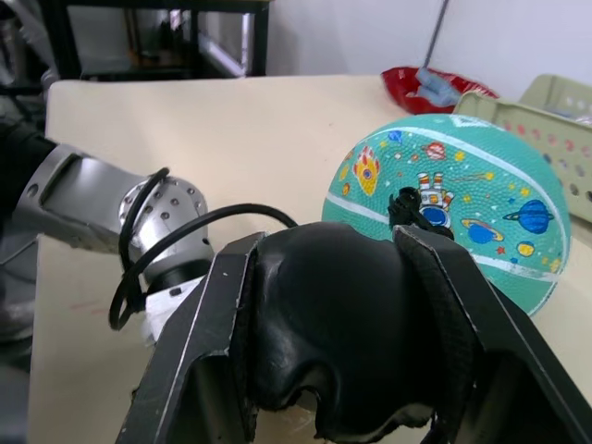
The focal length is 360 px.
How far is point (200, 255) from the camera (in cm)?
23.8
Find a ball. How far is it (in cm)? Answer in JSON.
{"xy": [486, 185], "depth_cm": 20.6}
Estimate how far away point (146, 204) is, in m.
0.238
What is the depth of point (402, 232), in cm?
8.8
